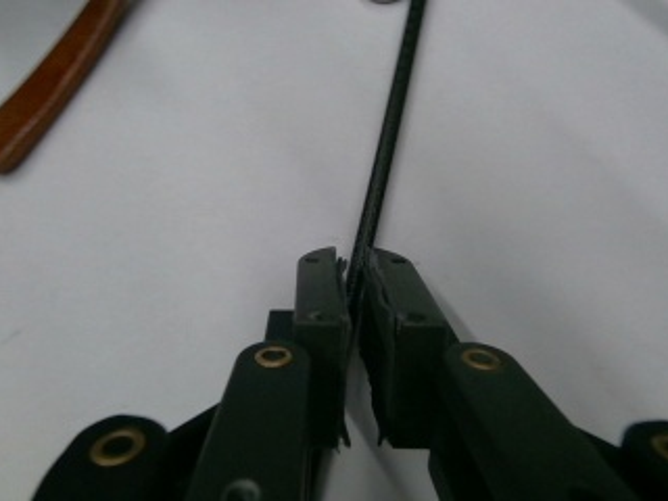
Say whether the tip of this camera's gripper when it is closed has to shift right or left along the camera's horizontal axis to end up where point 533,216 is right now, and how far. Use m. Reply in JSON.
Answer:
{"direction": "right", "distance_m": 0.050}

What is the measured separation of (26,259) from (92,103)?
55 millimetres

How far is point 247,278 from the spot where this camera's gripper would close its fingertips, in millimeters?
25

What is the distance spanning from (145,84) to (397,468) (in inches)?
5.28

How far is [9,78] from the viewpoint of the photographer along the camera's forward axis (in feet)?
0.487

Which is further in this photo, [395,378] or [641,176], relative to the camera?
[641,176]

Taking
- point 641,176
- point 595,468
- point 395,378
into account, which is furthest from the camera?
point 641,176

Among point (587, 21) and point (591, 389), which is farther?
point (587, 21)

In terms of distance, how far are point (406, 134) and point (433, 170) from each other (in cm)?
1.4

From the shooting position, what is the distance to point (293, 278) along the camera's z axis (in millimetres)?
117

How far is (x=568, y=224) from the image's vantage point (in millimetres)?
119

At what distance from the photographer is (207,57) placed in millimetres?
146

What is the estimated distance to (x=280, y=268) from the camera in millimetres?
119

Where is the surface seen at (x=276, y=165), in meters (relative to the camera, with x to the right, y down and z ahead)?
(-0.017, -0.024, 0.130)

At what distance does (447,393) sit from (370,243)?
58 millimetres

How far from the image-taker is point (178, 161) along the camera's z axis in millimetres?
132

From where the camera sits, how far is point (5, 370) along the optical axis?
0.112 m

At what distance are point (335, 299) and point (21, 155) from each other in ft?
0.381

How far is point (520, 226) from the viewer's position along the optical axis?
0.392 ft

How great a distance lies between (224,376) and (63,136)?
94 mm

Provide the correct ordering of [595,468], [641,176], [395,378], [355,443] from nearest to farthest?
[595,468] → [395,378] → [355,443] → [641,176]

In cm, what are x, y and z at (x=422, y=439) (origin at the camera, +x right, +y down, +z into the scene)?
(1.4, 3.0, 7.4)

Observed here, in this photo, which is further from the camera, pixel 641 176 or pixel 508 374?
pixel 641 176

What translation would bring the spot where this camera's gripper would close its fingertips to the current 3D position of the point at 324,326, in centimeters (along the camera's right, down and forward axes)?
(-0.3, 0.6, -4.1)

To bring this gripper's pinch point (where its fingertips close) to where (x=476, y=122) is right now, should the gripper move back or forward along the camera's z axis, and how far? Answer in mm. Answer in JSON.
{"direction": "forward", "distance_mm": 19}

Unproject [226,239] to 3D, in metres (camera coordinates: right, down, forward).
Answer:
(-0.030, -0.003, 0.122)

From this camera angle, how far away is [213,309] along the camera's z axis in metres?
0.115
